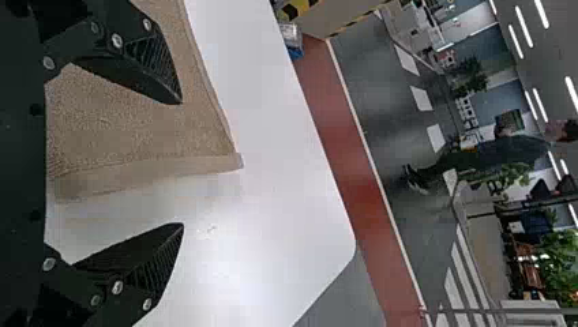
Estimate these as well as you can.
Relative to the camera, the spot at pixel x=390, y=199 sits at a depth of 3.14 m.
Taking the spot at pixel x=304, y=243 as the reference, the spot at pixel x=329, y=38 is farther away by 2.75 m.
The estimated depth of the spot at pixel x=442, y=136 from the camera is 7.83 m.
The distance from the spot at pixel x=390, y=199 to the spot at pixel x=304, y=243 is 2.95 m.
